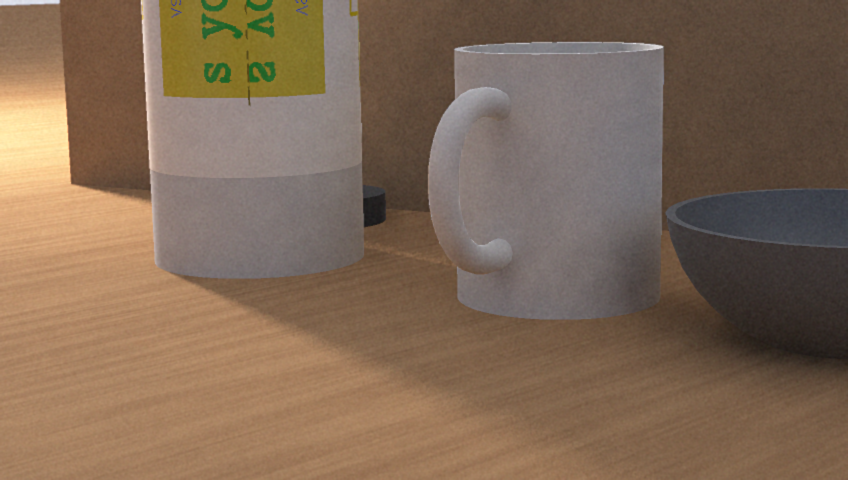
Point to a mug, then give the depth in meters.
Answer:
(552, 178), 0.494 meters

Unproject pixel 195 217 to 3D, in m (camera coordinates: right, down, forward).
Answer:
(-0.090, -0.009, 0.578)

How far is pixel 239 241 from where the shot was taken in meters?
0.575

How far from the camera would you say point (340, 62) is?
0.583 metres

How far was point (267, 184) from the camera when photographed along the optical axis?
572 mm

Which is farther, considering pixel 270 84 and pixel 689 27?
pixel 689 27

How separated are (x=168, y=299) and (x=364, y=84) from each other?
0.730 ft

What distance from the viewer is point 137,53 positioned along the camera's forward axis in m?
0.801

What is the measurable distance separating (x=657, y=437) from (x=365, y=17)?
1.291ft

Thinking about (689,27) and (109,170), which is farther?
(109,170)

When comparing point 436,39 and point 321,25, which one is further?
point 436,39

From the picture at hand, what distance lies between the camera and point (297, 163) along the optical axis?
57.4cm

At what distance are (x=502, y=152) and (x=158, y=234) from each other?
17.0 cm

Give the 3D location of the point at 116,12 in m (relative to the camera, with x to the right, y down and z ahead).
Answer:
(-0.168, -0.124, 0.803)

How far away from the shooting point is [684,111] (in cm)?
65.1

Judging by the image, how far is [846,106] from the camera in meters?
0.616

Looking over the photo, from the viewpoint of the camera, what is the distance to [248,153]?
1.865 feet

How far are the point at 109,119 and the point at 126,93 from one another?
20mm
